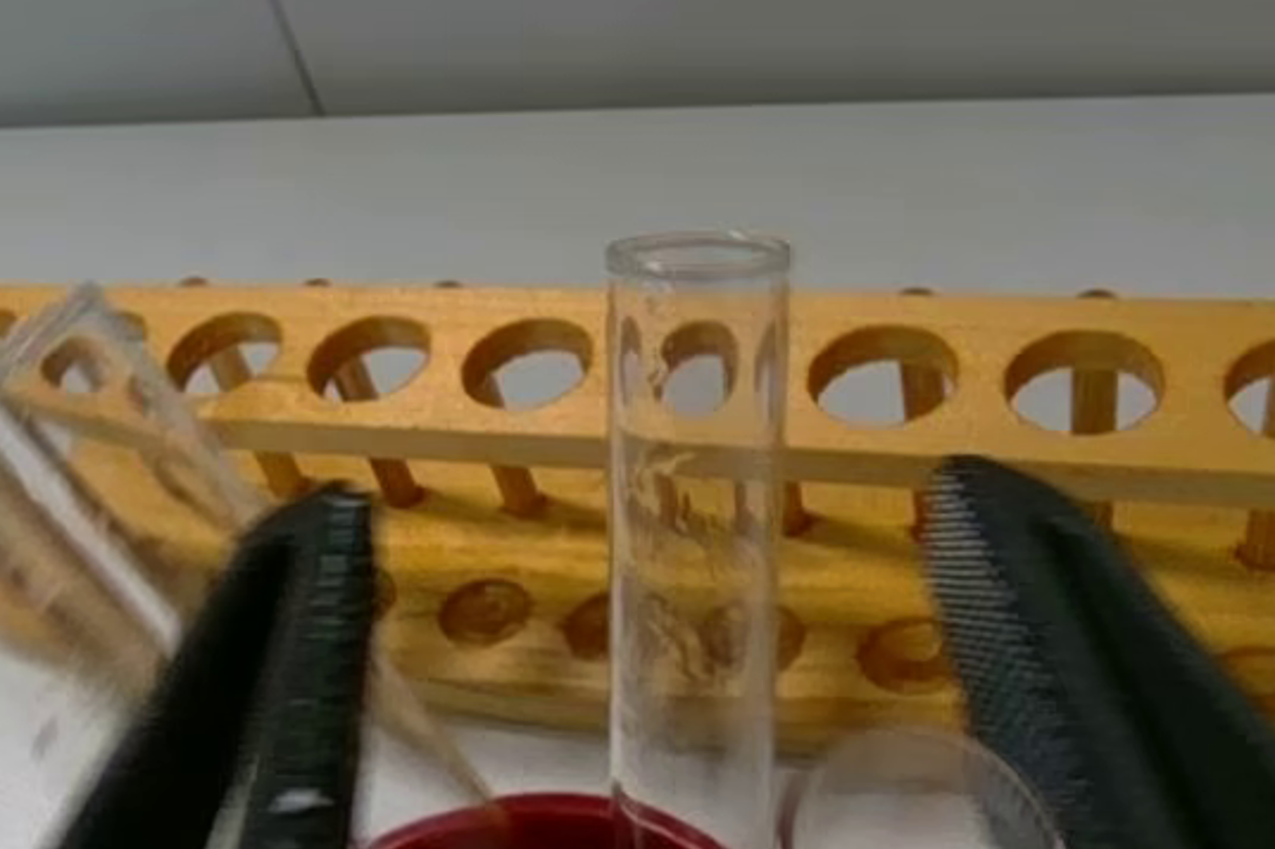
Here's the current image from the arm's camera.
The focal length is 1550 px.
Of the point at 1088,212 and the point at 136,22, the point at 1088,212 is lower.
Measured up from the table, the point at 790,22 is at 0.02 metres.
